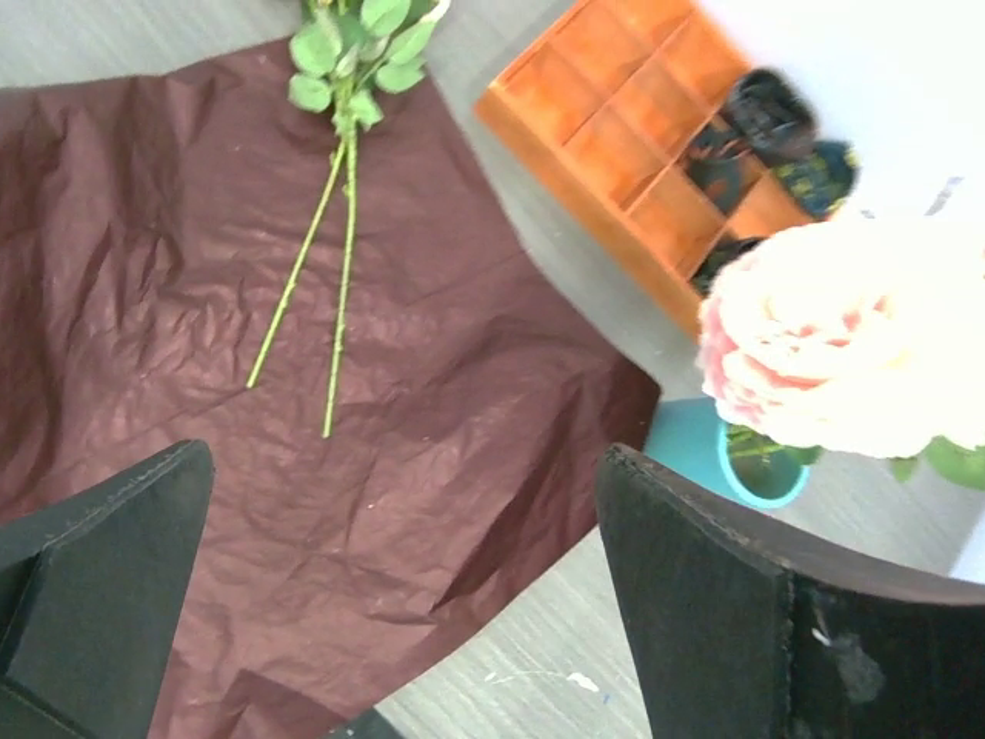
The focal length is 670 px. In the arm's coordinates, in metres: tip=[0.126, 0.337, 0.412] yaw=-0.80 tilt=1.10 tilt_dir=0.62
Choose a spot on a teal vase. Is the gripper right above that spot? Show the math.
Teal vase: pixel (688, 430)
Going straight down, the gripper lands at: (262, 502)
Offset right in the image: about 0.253 m
Offset up in the image: about 0.040 m
Image right, in the arm's axes = (cos(yaw), sin(yaw)) = (cos(-0.80), sin(-0.80)) = (0.697, -0.717)
Image up, in the arm's axes = (-sin(yaw), cos(yaw)) = (0.717, 0.697)
Move = offset right * image right + offset up * image up = 0.253 * (0.697, -0.717) + 0.040 * (0.717, 0.697) = (0.205, -0.154) m
Goal = tip + move = (0.126, 0.337) + (0.205, -0.154) = (0.331, 0.183) m
Distance to move = sqrt(0.205^2 + (-0.154)^2) = 0.256 m
Lined up (within 0.02 m)? 0.256 >= 0.02, so no
